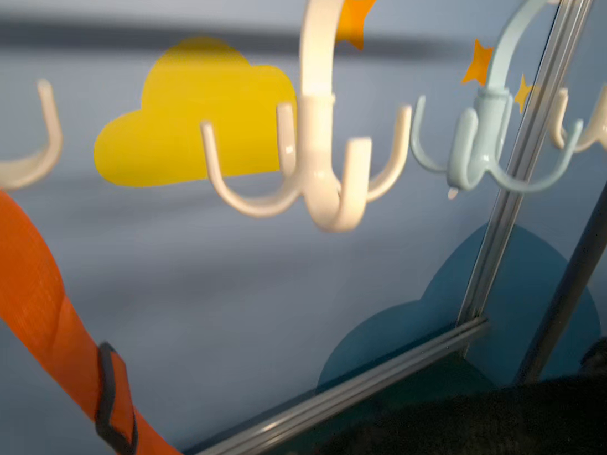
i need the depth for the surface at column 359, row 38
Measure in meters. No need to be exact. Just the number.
0.43
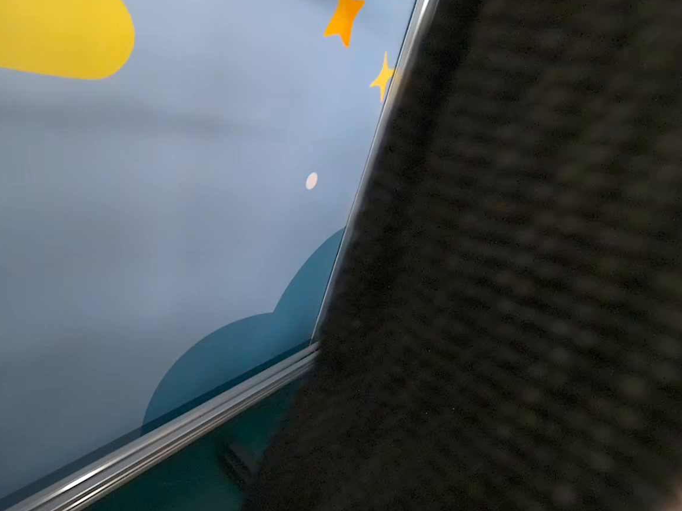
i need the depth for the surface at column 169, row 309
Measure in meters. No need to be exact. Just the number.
0.47
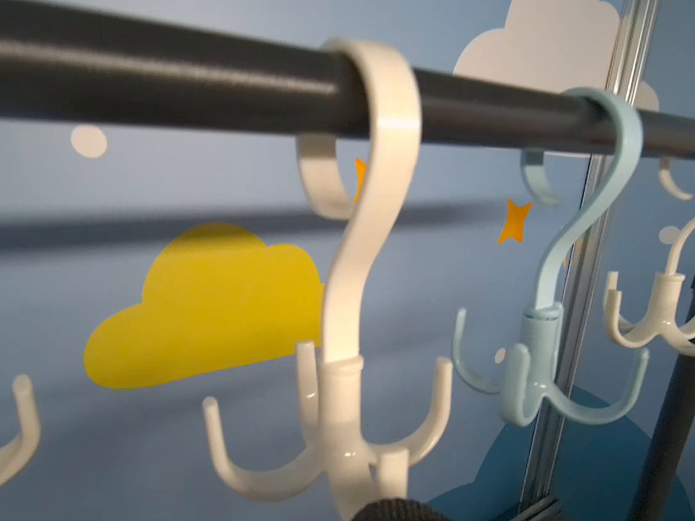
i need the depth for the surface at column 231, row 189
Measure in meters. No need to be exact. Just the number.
0.36
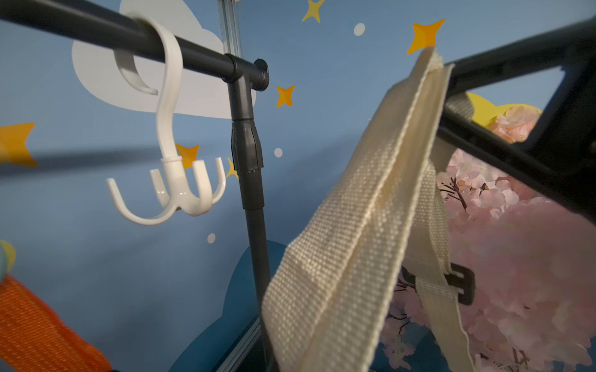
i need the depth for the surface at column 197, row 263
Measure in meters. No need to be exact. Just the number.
0.49
